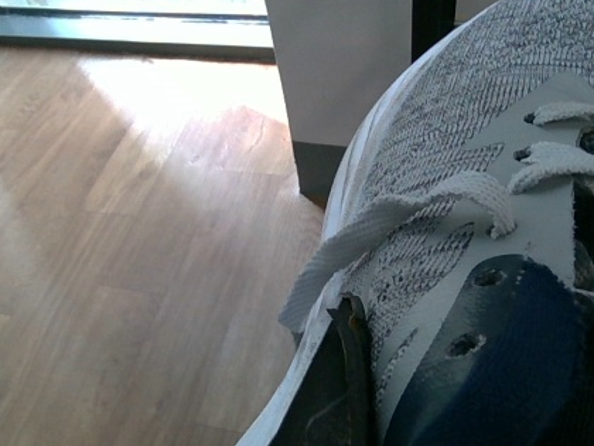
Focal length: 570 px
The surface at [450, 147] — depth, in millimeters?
Roughly 115 millimeters from the viewpoint.
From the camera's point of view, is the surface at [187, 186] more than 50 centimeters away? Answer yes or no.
Yes
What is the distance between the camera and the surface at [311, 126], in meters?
The surface at [311, 126] sits about 0.71 meters away.
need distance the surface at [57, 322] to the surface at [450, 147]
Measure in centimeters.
It comes to 80 centimeters.
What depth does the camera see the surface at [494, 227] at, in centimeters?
Estimated at 8 centimeters.
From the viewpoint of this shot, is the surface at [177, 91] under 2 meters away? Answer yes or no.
Yes
